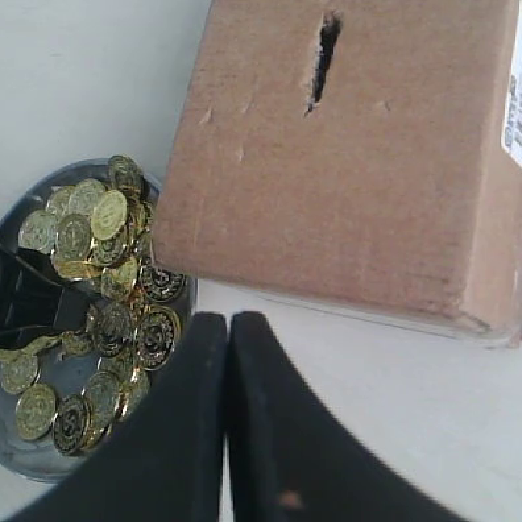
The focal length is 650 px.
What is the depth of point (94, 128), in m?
0.491
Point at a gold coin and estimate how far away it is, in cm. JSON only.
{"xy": [37, 404], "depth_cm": 42.1}
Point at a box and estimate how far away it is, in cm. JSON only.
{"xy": [342, 173], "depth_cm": 24.2}
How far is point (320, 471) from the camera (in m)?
0.070
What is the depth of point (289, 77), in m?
0.269
